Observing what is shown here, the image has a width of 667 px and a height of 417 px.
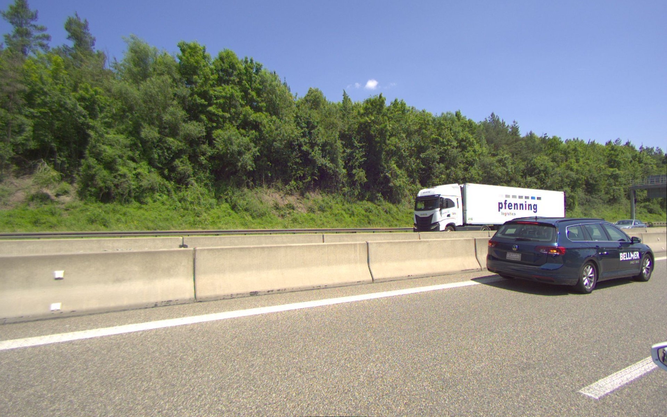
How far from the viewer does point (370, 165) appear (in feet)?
147

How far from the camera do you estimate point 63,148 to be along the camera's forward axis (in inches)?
1093

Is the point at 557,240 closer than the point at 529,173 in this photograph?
Yes

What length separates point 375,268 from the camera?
743 centimetres

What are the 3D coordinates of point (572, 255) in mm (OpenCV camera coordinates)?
(4448, 804, 6431)

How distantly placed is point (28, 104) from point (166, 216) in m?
14.8

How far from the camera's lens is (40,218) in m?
23.6

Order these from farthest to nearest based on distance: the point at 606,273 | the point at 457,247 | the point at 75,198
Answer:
the point at 75,198
the point at 457,247
the point at 606,273

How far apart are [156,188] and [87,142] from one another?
6.21 metres

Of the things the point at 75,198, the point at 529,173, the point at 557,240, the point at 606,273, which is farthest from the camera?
the point at 529,173

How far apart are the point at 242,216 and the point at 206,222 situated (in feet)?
11.3

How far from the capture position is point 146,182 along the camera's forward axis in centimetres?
2935

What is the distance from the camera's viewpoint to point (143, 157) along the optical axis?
30.6 metres

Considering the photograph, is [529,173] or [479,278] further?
[529,173]

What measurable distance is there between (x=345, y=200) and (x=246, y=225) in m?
14.4

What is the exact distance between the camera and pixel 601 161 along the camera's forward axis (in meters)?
78.9

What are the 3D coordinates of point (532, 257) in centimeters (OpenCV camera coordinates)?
(366, 83, 638)

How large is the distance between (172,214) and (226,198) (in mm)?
5563

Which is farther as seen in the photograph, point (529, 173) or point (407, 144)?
point (529, 173)

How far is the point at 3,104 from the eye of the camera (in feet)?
91.3

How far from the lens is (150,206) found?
29.1 meters

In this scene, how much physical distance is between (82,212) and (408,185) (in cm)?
3719

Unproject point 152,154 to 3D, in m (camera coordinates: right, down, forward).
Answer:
(-16.65, -4.91, 31.03)
